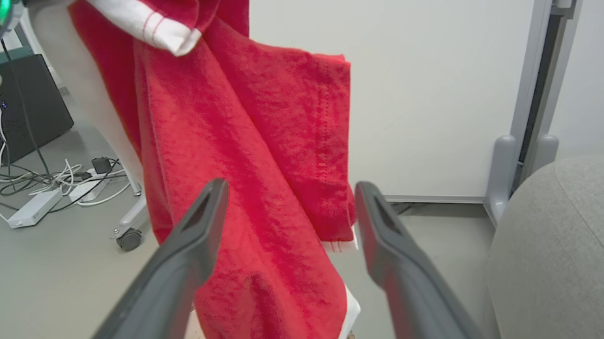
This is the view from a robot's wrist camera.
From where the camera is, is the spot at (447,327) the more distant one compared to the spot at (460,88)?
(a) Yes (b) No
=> b
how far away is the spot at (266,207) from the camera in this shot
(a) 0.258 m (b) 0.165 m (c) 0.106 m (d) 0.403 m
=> b
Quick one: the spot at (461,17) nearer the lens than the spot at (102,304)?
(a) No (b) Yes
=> b
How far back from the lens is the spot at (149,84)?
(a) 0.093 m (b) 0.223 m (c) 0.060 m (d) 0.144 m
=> d
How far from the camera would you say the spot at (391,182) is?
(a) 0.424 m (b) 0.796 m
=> b
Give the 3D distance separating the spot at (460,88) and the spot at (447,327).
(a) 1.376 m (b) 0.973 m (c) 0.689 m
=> c
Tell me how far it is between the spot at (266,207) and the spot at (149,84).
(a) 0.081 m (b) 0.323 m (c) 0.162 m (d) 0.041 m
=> a
